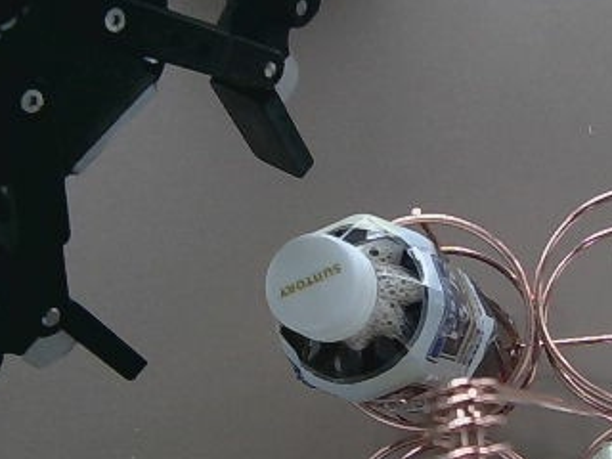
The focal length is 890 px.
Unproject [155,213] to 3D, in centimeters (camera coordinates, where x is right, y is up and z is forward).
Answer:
(-8.4, 0.9, 51.4)

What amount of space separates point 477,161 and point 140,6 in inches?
13.52

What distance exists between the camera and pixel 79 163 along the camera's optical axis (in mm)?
210

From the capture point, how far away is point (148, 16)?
20.6cm

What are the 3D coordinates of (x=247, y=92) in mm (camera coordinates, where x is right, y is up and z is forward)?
(-15, 37, 245)

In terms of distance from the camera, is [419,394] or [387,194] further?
[387,194]

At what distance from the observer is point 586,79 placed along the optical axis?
0.536 meters

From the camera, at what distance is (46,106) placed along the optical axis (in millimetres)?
199

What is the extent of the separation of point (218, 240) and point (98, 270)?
2.62 inches

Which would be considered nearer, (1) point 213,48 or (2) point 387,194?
(1) point 213,48

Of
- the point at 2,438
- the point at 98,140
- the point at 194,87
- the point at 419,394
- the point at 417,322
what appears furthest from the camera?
the point at 194,87

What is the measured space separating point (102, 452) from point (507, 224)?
25.1 centimetres

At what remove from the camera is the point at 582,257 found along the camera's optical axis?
0.494 m

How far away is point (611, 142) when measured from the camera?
520 millimetres

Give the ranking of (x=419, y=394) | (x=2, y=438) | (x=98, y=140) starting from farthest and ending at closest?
1. (x=2, y=438)
2. (x=419, y=394)
3. (x=98, y=140)

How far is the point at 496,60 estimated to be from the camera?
54.3cm

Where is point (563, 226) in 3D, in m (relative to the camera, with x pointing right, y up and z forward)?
(0.148, 0.002, 0.500)

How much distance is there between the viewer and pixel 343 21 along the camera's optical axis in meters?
0.557

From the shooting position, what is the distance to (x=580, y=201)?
1.664ft

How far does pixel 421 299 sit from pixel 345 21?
0.992 ft

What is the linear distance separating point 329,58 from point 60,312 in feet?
1.154

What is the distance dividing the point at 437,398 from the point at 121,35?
0.194 m

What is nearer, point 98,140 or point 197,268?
point 98,140
